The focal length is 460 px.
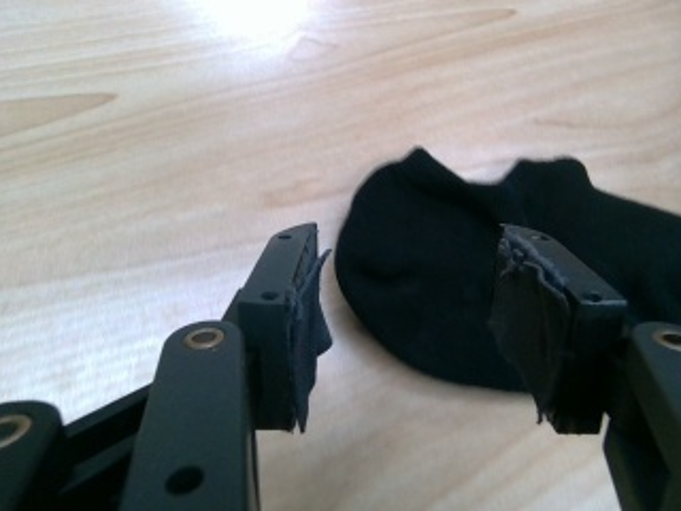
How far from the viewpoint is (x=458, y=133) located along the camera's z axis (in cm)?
17.8

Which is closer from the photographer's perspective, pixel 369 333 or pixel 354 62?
pixel 369 333

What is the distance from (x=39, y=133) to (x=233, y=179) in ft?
0.202

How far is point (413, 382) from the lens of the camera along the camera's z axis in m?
0.140

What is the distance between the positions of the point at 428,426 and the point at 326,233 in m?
0.068

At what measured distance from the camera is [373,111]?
0.175 meters

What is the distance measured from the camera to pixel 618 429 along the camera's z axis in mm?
68

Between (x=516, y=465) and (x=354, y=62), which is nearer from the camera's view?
(x=516, y=465)

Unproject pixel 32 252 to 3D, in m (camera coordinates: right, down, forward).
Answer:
(-0.088, -0.001, 0.136)

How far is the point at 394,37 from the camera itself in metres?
0.192

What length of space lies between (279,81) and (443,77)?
0.067m

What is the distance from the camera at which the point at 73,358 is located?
0.128 meters

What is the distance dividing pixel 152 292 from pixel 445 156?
0.112 m

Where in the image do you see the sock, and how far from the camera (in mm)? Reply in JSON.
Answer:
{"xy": [656, 277], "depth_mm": 166}

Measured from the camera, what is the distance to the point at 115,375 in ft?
0.419

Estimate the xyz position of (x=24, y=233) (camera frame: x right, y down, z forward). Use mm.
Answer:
(-92, -7, 138)

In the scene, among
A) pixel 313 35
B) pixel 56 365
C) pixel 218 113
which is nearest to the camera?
pixel 56 365

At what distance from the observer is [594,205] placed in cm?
17.5
